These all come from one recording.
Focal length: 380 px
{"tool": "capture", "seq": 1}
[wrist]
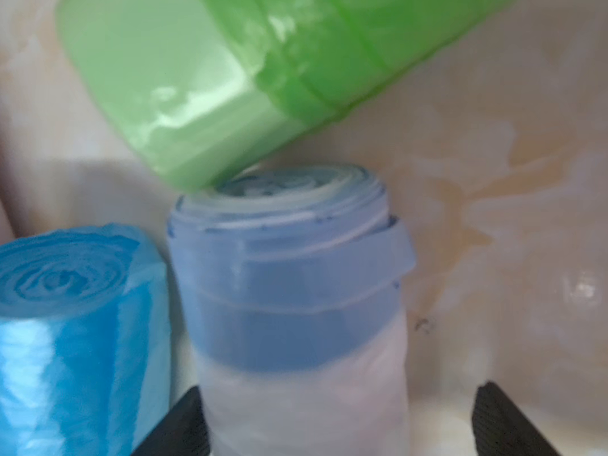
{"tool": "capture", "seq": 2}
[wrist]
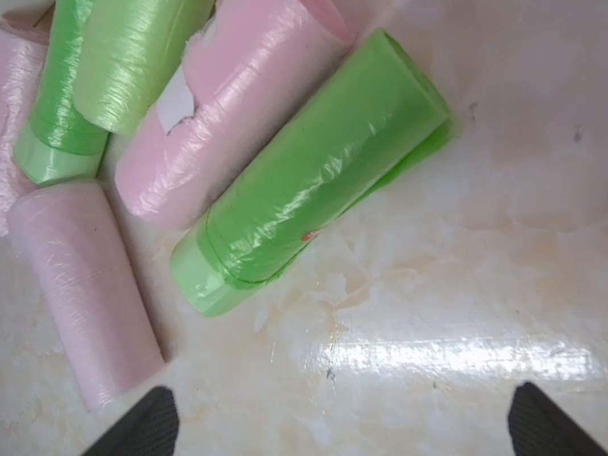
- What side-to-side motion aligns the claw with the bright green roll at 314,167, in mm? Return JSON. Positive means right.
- {"right_mm": -10}
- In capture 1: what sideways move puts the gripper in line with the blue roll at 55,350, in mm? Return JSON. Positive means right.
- {"right_mm": -65}
